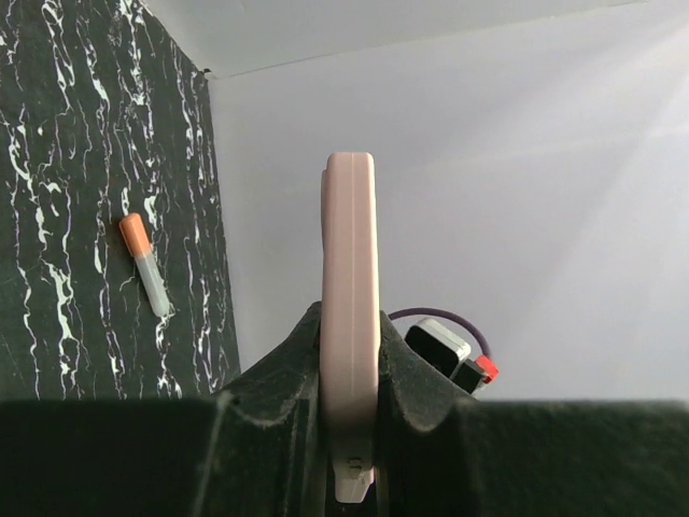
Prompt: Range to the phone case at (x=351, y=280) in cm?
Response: 10.0cm

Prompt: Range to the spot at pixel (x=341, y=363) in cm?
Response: 9.0cm

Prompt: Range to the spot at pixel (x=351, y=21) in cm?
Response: 77.9cm

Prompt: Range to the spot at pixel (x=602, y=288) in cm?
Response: 74.4cm

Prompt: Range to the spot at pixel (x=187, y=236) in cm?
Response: 65.2cm

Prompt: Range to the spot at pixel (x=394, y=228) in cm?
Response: 81.0cm

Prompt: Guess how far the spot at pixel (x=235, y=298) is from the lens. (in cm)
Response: 80.8cm

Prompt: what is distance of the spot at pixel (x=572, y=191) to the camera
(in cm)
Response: 76.9cm

